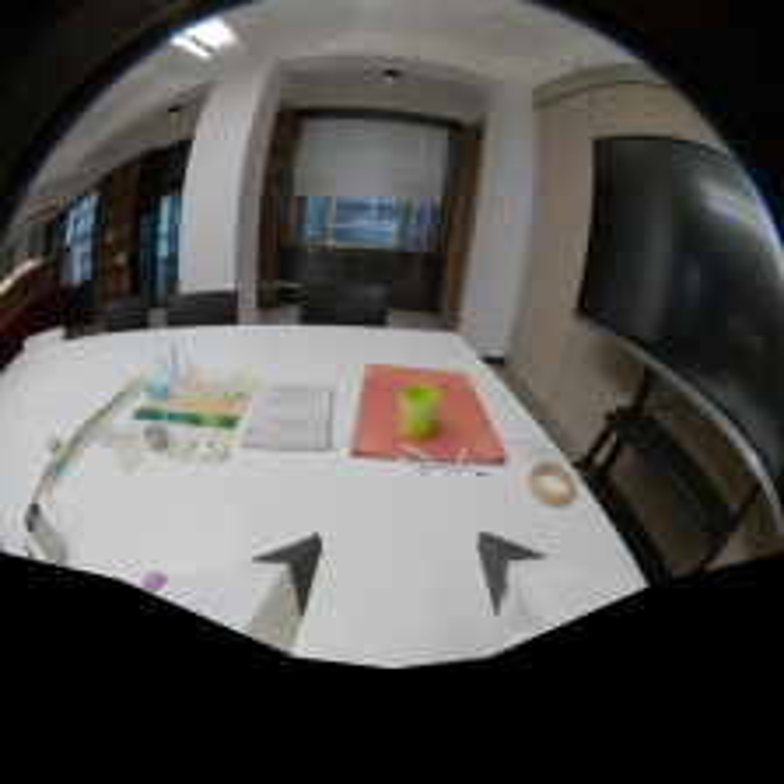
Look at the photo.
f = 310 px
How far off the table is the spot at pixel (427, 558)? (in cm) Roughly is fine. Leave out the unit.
0
